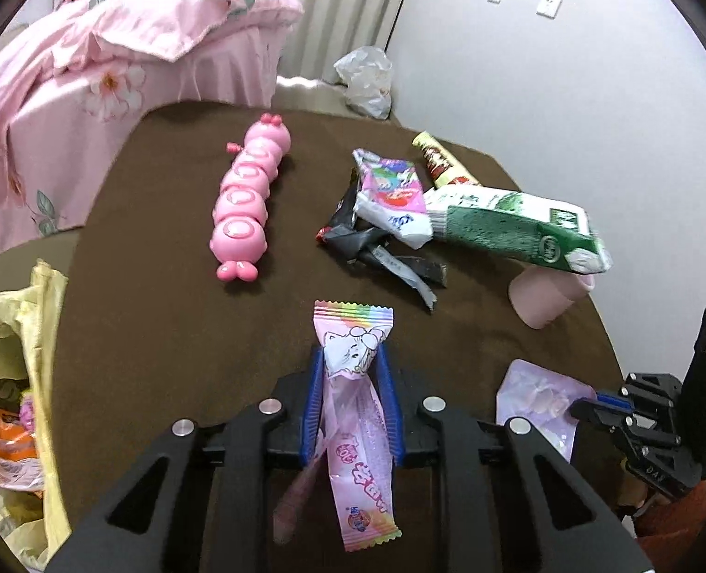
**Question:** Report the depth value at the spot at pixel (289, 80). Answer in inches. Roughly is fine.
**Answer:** 63 in.

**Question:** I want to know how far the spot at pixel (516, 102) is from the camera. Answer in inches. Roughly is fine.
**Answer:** 25 in.

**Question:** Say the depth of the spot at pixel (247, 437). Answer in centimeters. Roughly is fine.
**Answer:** 6 cm.

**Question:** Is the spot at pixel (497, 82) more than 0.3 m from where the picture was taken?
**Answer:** Yes.

